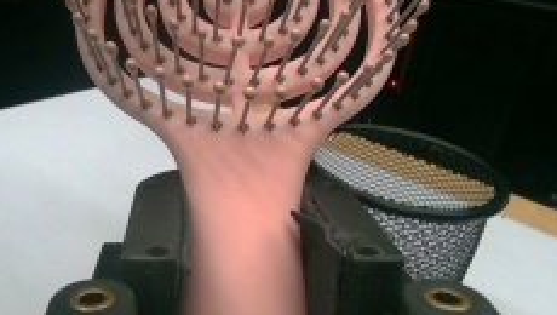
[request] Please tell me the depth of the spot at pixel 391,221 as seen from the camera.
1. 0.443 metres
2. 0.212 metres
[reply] 2. 0.212 metres
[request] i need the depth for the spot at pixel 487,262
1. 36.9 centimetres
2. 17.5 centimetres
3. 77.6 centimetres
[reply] 1. 36.9 centimetres
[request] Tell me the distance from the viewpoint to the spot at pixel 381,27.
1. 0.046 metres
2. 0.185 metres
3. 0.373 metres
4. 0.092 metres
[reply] 4. 0.092 metres
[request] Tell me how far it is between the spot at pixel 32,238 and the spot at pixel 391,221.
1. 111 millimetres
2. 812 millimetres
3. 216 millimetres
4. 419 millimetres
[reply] 3. 216 millimetres
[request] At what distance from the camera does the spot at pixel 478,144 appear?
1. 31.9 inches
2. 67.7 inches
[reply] 2. 67.7 inches
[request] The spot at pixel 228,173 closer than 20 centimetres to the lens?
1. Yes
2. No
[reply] 1. Yes
